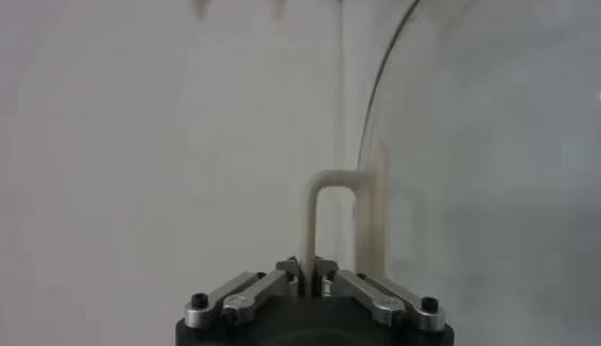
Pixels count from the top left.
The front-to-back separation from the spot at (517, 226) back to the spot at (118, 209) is 33 centimeters.
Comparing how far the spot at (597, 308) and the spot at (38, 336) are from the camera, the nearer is the spot at (597, 308).
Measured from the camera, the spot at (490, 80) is 22 centimeters away.
